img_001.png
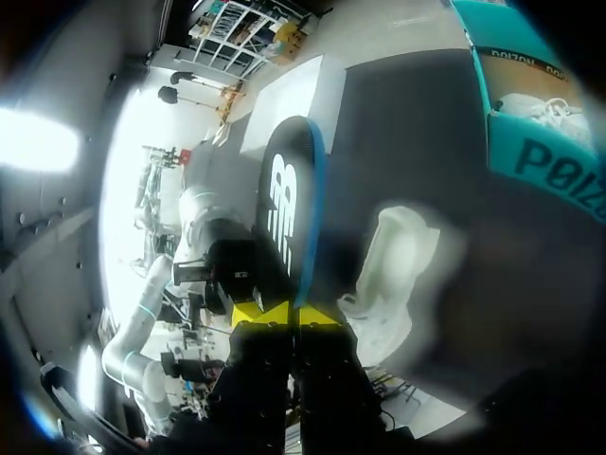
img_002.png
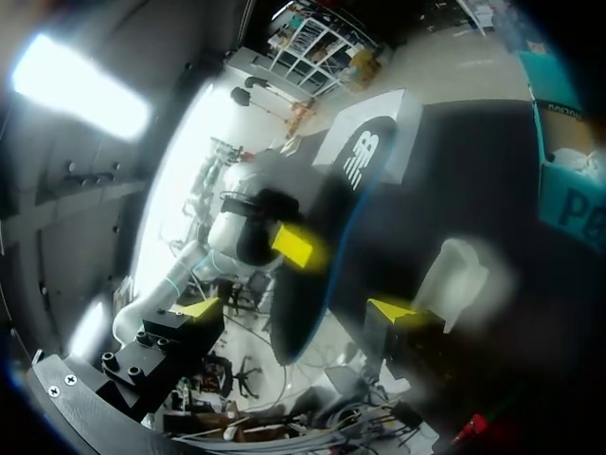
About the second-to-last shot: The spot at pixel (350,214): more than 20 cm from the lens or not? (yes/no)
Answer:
Yes.
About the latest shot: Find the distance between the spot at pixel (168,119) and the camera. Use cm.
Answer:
330.5
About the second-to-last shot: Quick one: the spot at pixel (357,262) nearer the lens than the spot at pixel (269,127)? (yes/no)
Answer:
Yes.
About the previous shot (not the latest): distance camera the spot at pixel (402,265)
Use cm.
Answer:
26.3
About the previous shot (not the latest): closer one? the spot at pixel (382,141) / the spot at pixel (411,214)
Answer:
spot at pixel (411,214)
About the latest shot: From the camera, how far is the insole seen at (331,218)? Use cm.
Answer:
16.5
